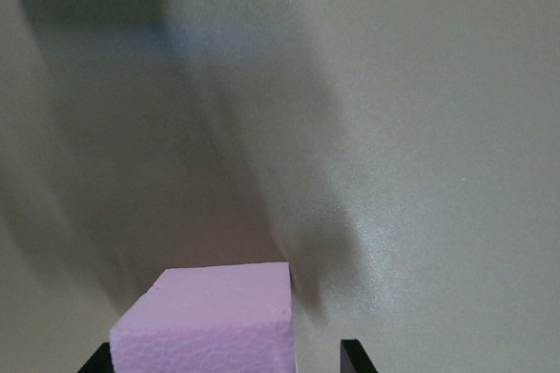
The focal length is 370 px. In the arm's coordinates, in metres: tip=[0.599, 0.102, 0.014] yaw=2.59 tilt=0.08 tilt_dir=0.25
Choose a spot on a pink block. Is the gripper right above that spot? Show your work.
Pink block: at (212, 354)
Going straight down, the gripper lands at: (232, 346)
Offset right in the picture ~ -0.001 m
Offset up in the picture ~ 0.024 m, ignoring height (the point only appears below the landing spot because of the viewpoint)
Picture right, in the arm's axes = (cos(yaw), sin(yaw)) = (cos(2.59), sin(2.59)) = (-0.852, 0.524)
Picture up, in the arm's axes = (-sin(yaw), cos(yaw)) = (-0.524, -0.852)
Move = offset right * picture right + offset up * picture up = -0.001 * (-0.852, 0.524) + 0.024 * (-0.524, -0.852) = (-0.012, -0.021) m
New position = tip + move = (0.599, 0.102) + (-0.012, -0.021) = (0.587, 0.081) m
Distance to move = sqrt((-0.012)**2 + (-0.021)**2) = 0.024 m
Lined up (within 0.02 m)? 0.024 >= 0.02, so no
